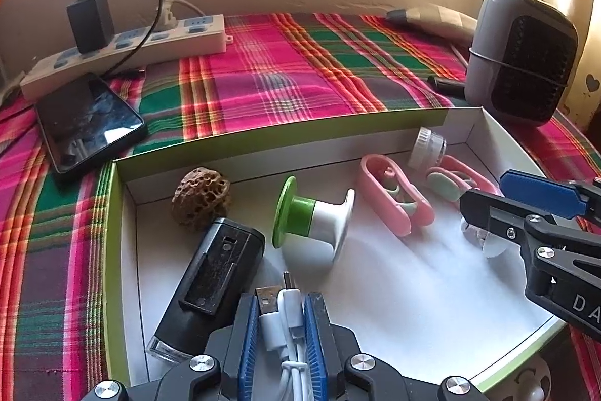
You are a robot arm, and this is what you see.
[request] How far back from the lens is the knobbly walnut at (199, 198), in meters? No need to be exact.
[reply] 0.14m.
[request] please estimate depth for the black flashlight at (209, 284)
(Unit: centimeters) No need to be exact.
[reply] It's about 11cm away.
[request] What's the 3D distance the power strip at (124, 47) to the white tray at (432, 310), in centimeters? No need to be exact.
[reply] Estimated: 35cm.
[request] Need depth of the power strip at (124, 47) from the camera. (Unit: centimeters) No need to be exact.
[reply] Estimated at 26cm.
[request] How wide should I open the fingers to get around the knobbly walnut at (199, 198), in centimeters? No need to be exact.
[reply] It measures about 3cm.
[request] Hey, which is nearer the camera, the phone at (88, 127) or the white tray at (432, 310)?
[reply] The white tray is the nearer one.
